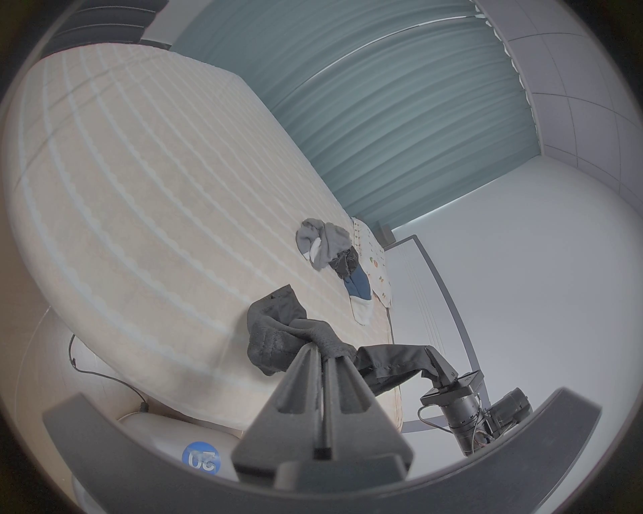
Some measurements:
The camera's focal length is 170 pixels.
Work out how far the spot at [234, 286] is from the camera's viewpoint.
32.3 centimeters
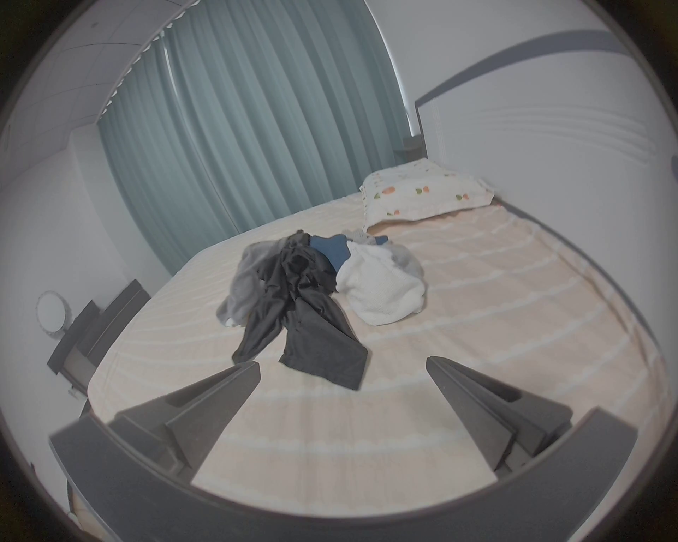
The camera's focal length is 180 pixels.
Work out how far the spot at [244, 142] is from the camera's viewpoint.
118.9 centimeters
